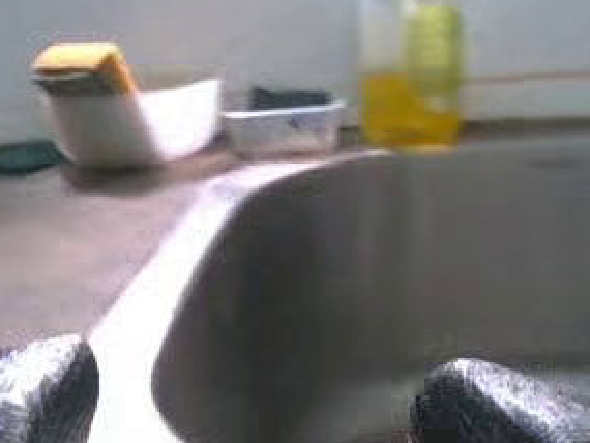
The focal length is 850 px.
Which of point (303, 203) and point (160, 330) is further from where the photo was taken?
point (303, 203)

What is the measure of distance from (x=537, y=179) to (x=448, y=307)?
0.356ft

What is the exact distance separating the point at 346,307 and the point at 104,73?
0.750 feet

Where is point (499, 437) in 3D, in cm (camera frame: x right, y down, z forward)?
(2.0, 2.1, 8.4)

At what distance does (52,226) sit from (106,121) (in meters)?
0.12

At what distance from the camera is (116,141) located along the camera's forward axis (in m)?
0.57

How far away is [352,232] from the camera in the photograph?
23.20 inches

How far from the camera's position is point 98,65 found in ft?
1.78

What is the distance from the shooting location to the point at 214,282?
1.333 ft

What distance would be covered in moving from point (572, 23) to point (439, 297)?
0.22 m

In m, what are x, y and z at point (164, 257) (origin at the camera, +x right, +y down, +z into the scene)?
(-0.063, 0.018, 0.400)

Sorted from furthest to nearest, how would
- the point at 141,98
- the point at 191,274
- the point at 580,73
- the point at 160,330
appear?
the point at 580,73 → the point at 141,98 → the point at 191,274 → the point at 160,330

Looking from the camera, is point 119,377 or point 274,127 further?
point 274,127

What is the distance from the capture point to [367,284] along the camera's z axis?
0.60m

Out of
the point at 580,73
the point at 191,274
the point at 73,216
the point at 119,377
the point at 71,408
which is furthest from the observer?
the point at 580,73

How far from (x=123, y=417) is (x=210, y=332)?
0.469ft

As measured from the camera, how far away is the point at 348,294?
591 mm

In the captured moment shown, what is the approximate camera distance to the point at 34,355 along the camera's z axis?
3.45 inches

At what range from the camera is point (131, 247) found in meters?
0.42

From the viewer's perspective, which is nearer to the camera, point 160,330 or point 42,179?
point 160,330

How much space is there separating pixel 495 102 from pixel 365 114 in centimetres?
10.8

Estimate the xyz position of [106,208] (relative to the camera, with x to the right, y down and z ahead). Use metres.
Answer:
(-0.112, -0.008, 0.494)

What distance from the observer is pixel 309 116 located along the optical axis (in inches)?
23.21
